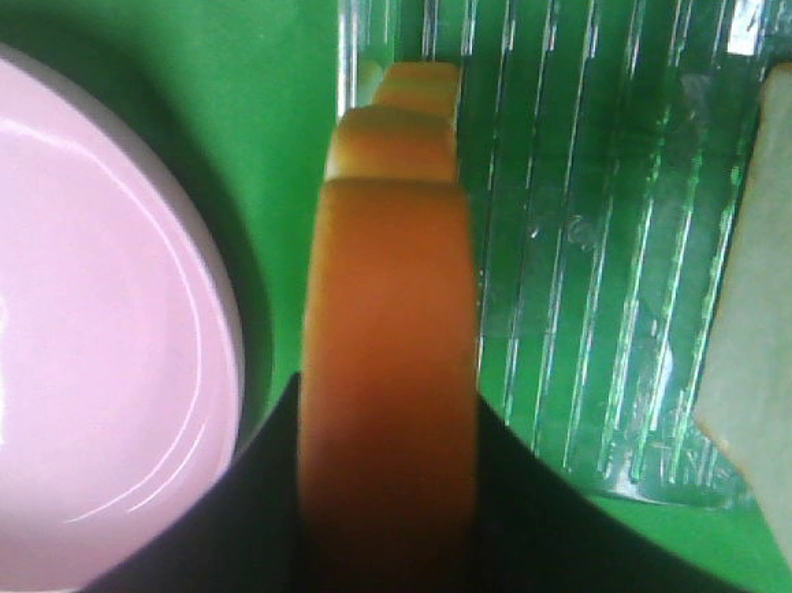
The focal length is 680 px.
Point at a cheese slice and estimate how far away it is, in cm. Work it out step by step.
Position in the image: (386, 436)
Opposite edges: (300, 383), (476, 386)
Size in pixels = sqrt((476 - 300)**2 + (386 - 383)**2) = 176 px
Actual size ~ 1.8 cm
Depth = focal length * actual size / size in pixels = 680 * 1.8 / 176 = 7.0 cm
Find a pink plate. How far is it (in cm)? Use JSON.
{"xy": [82, 354], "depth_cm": 25.4}
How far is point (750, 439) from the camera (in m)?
0.179
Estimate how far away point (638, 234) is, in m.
0.213
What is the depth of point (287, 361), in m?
0.247
